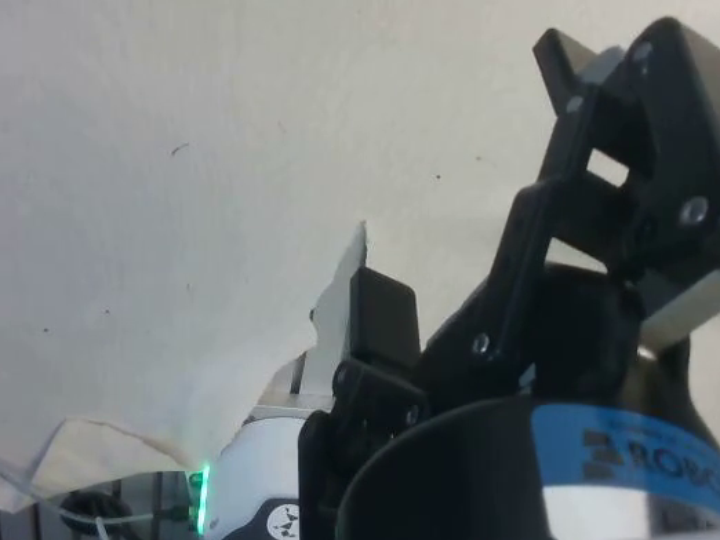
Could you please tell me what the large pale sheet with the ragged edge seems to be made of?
It seems to be made of paper or a similar thin sheet material.
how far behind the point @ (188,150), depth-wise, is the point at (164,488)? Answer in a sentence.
The range offset of the point at (164,488) beyond the point @ (188,150) is 209 mm.
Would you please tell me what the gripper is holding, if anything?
The gripper doesn't appear to be holding anything between its fingers.
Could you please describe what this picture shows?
A black robotic gripper with a blue and white label is seen up close against a pale, torn-edged surface, with a white robot part and a glowing green light near the bottom.
